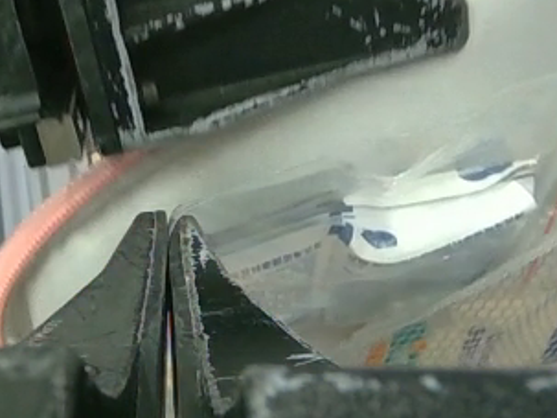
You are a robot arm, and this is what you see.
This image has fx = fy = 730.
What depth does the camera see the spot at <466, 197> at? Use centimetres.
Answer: Roughly 19.1 centimetres.
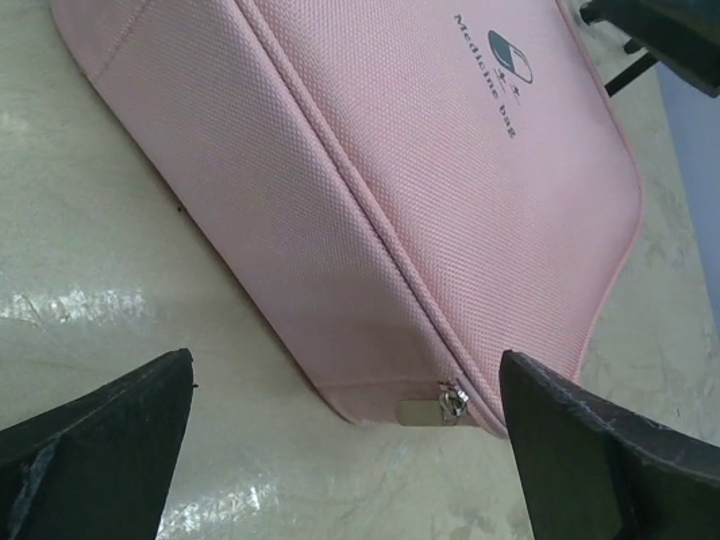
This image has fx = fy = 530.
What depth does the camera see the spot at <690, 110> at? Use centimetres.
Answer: Roughly 73.1 centimetres.
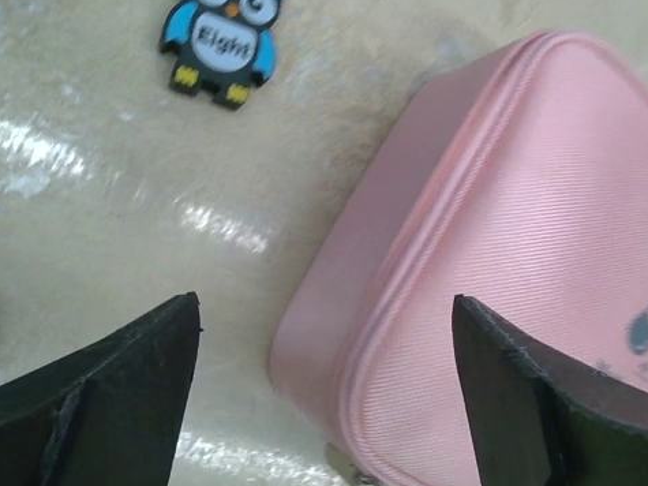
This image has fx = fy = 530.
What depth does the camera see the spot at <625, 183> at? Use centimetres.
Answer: Roughly 24.2 centimetres.
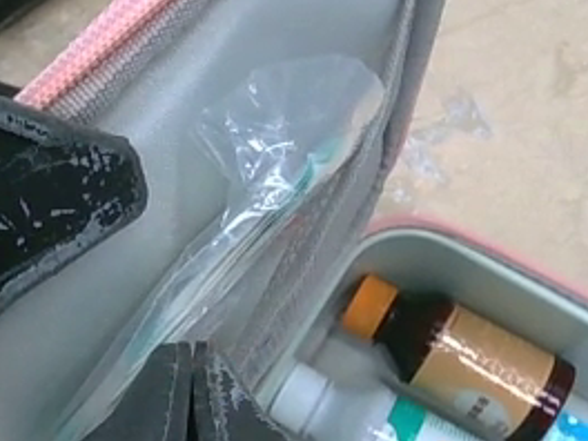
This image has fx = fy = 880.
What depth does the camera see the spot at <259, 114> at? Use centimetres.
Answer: Roughly 17.1 centimetres.
